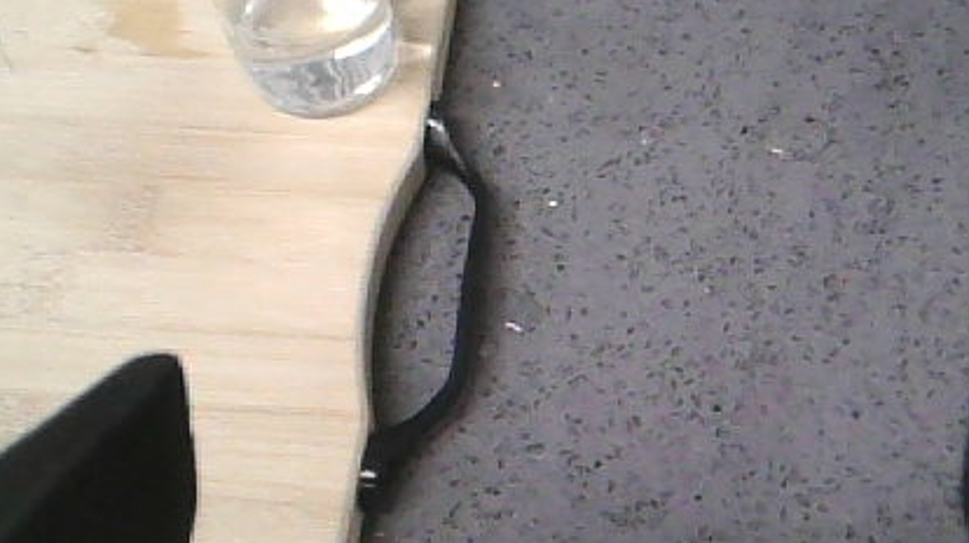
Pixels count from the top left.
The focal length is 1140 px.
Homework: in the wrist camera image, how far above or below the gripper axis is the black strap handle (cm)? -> down 10 centimeters
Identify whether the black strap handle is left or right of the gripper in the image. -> left
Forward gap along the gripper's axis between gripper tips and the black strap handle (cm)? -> 13 centimeters
